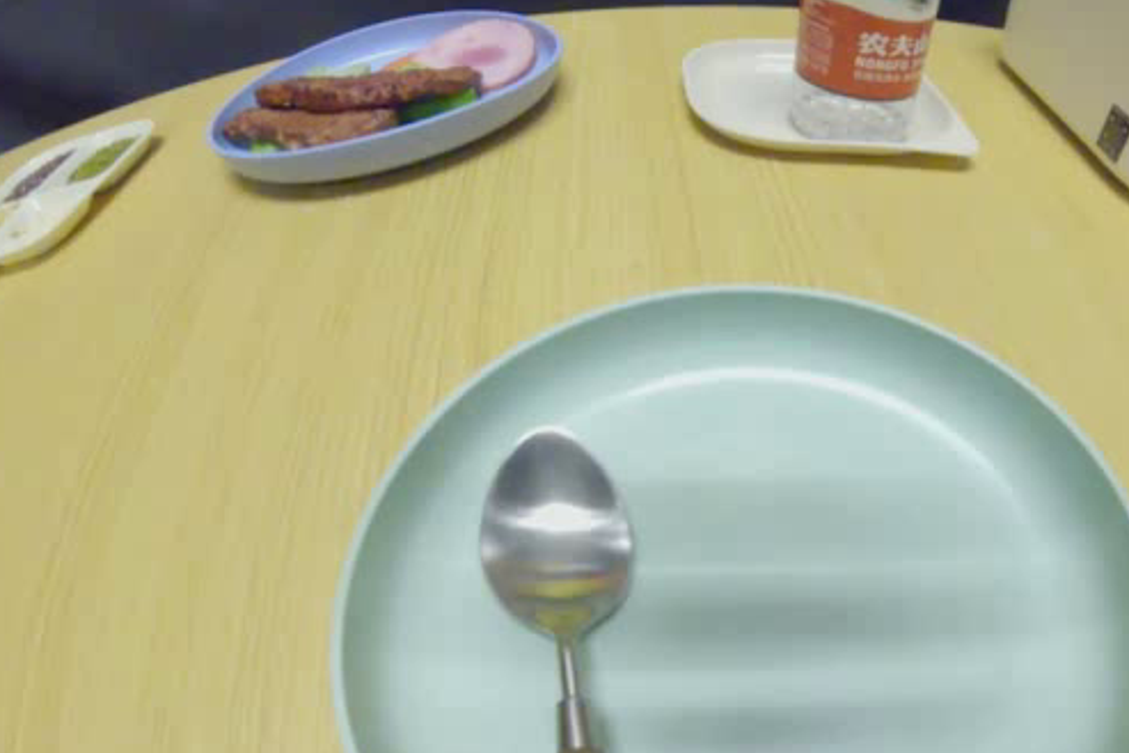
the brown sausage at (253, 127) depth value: 12.8 inches
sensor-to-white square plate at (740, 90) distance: 13.8 inches
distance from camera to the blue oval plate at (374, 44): 15.4 inches
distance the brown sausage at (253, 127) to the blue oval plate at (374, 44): 5.5 inches
